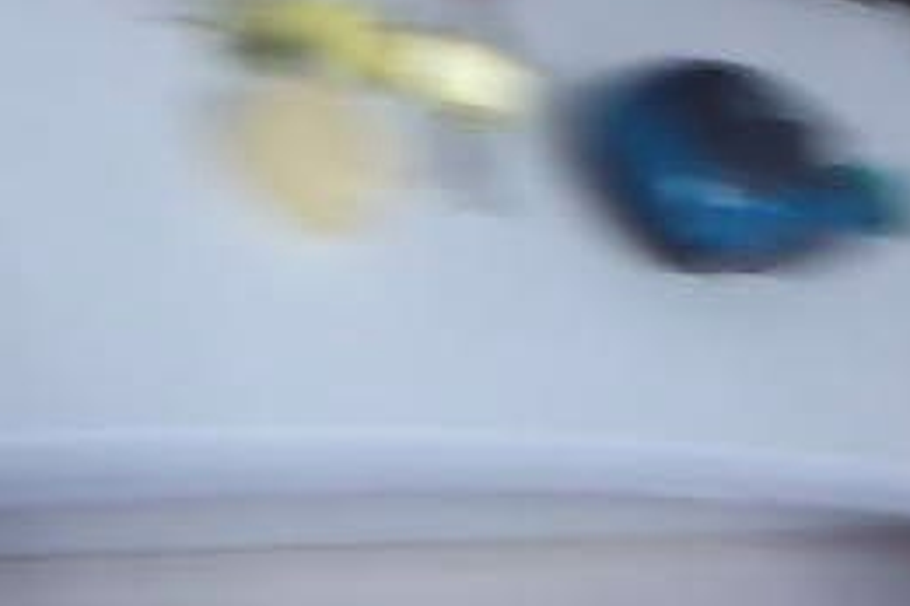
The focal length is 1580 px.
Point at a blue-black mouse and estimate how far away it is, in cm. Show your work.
Location: (698, 152)
Edges: (614, 81), (814, 251)
Apparent size = √((814 - 614)² + (251 - 81)²) = 262 px
Real size ≈ 6.5 cm
Distance = focal length × real size / apparent size = 1580 × 6.5 / 262 = 39.2 cm
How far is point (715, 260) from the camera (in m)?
0.37
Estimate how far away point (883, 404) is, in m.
0.40
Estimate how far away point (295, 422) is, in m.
0.27
